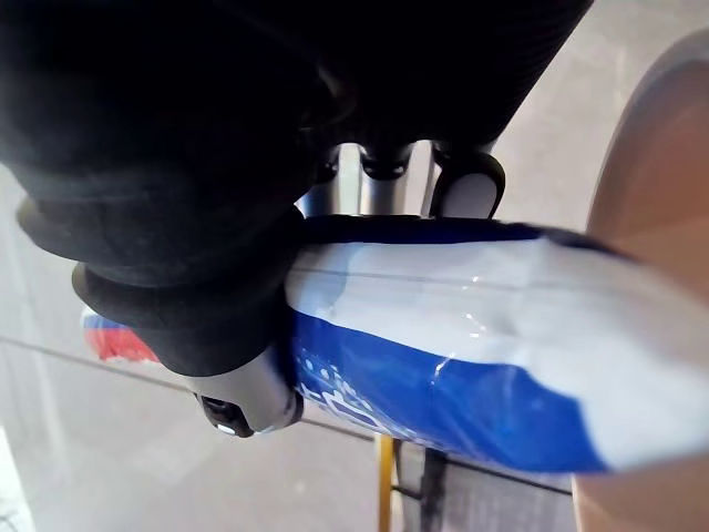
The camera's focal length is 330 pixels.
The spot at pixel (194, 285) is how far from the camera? 6.2 centimetres
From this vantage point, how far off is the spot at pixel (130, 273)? 5.8 centimetres
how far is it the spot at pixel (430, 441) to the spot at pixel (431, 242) 3.8 centimetres
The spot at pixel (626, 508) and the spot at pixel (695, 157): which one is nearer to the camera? the spot at pixel (626, 508)
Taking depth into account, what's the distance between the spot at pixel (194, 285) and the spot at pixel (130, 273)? 1.0 centimetres
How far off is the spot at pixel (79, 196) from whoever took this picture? 4.7 centimetres
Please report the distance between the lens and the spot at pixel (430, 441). 6.4 centimetres
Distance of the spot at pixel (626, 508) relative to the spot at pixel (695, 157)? 23.1 centimetres
